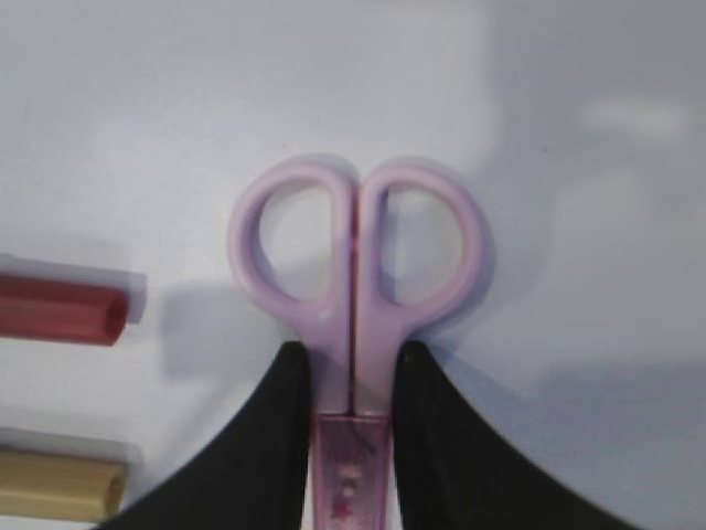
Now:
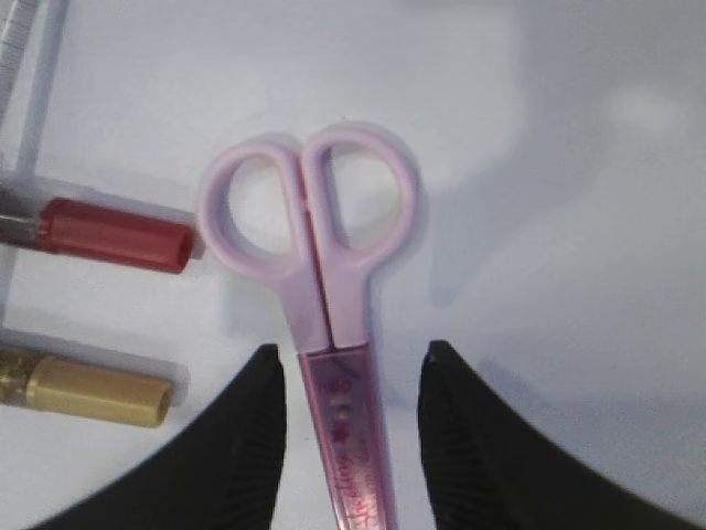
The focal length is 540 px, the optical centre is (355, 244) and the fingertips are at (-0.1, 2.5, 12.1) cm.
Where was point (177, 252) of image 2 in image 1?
[104, 322]
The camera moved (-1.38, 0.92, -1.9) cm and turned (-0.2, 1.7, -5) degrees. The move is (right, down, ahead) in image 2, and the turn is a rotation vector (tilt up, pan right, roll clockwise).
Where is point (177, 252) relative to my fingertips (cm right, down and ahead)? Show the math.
Same point in image 1: (104, 322)
Lens distortion: small
Corrected for the turn = (104, 322) rotated by (0.2, -1.7, 5) degrees = (78, 298)
Parallax in x = 78 - 177 = -99 px
Pixels from centre = 78 - 355 = -277 px
Depth = (focal length * move right - pixels from centre * move ahead) / parallax = (540 * (-1.38) - (-277) * (-1.9)) / (-99) = (-745.2 - 526.3) / (-99) = -1271.5 / (-99) = 12.8 cm
Right of the camera = (x - centre x) * depth / focal length = (177 - 355) * 12.8 / 540 = -4.2 cm
Down from the camera = (y - centre y) * depth / focal length = (252 - 244) * 12.8 / 540 = 0.2 cm
Offset = (right, down, depth) - fingertips = (-4.2, 0.2, 12.8) - (-0.1, 2.5, 12.1) = (-4.1, -2.3, 0.7) cm
Is that point where the fingertips would close? no
